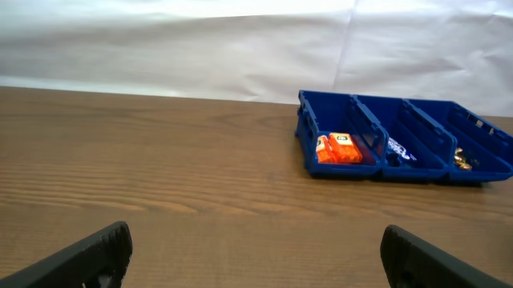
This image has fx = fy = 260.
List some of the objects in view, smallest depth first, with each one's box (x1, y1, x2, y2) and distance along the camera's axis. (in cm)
- orange packet: [329, 133, 362, 163]; 39.1 cm
- blue plastic bin: [409, 99, 513, 182]; 39.7 cm
- orange packet: [316, 135, 336, 163]; 40.0 cm
- blue plastic bin: [357, 95, 454, 180]; 41.2 cm
- blue white packet: [386, 137, 417, 165]; 41.3 cm
- gold wrapped candy: [454, 147, 472, 170]; 42.4 cm
- blue plastic bin: [296, 90, 386, 177]; 48.3 cm

